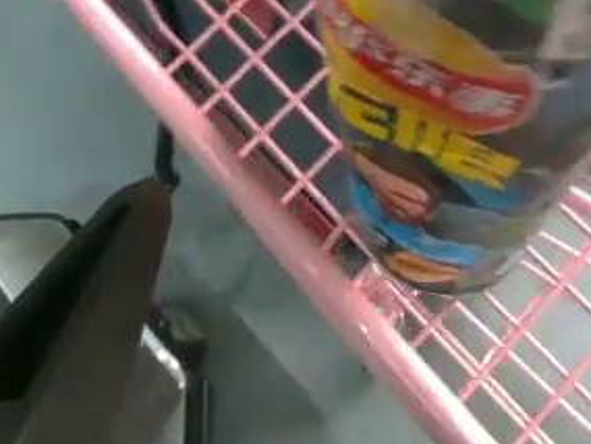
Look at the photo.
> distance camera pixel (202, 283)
That's 91.6 cm.
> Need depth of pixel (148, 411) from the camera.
That's 64.8 cm.
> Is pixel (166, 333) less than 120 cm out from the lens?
Yes.
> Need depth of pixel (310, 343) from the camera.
About 85.2 cm.
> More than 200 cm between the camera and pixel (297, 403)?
No.
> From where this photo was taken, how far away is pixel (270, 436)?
It's 83.1 cm away.
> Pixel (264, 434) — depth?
I'd say 83.4 cm.
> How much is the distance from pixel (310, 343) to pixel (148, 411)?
Roughly 25.7 cm.
